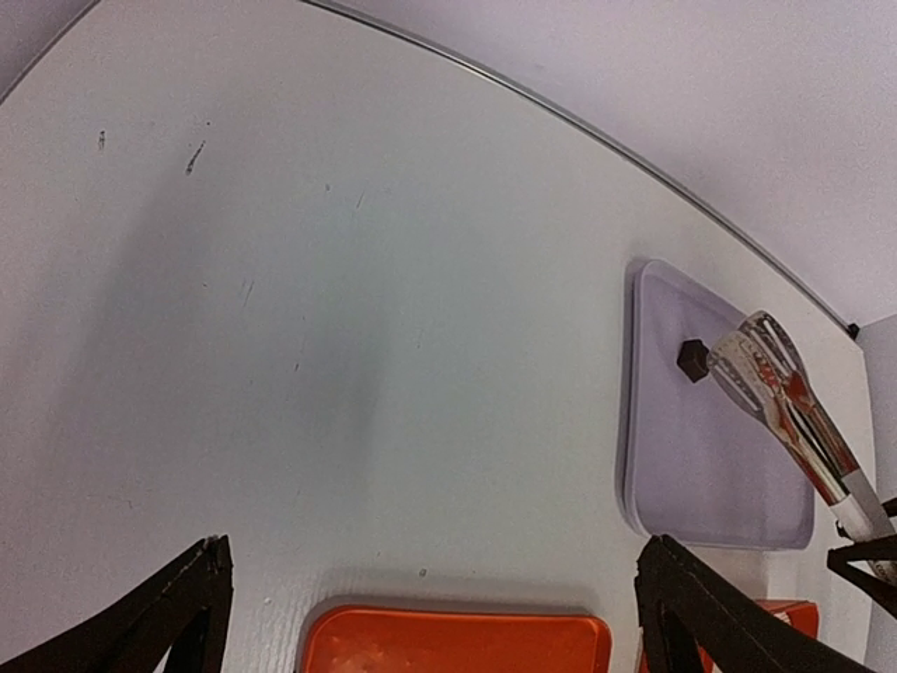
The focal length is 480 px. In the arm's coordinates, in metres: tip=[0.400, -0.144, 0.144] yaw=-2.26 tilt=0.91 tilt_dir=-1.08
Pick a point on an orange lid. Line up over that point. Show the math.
Orange lid: pixel (353, 638)
Going straight down, the gripper lands at: (308, 534)
Gap right in the picture ≈ 0.023 m
Gap up in the picture ≈ -0.053 m
Picture right, in the arm's axes = (cos(yaw), sin(yaw)) = (cos(-2.26), sin(-2.26)) = (-0.636, -0.772)
Picture up, in the arm's axes = (-sin(yaw), cos(yaw)) = (0.772, -0.636)
Move = gap right × picture right + gap up × picture up = 0.023 × (-0.636, -0.772) + (-0.053) × (0.772, -0.636) = (-0.056, 0.016) m
New position = tip + move = (0.400, -0.144) + (-0.056, 0.016) = (0.344, -0.128) m
Length of the move = √((-0.056)² + 0.016²) = 0.058 m
Lined up already (within 0.02 m)? 0.058 ≥ 0.02, so no
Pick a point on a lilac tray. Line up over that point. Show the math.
Lilac tray: pixel (711, 480)
Going straight down, the gripper lands at: (308, 534)
Gap right in the picture ≈ 0.305 m
Gap up in the picture ≈ 0.022 m
Picture right, in the arm's axes = (cos(yaw), sin(yaw)) = (cos(-2.26), sin(-2.26)) = (-0.636, -0.772)
Picture up, in the arm's axes = (-sin(yaw), cos(yaw)) = (0.772, -0.636)
Move = gap right × picture right + gap up × picture up = 0.305 × (-0.636, -0.772) + 0.022 × (0.772, -0.636) = (-0.177, -0.249) m
New position = tip + move = (0.400, -0.144) + (-0.177, -0.249) = (0.223, -0.393) m
Length of the move = √((-0.177)² + (-0.249)²) = 0.305 m
Lined up already (within 0.02 m)? 0.305 ≥ 0.02, so no
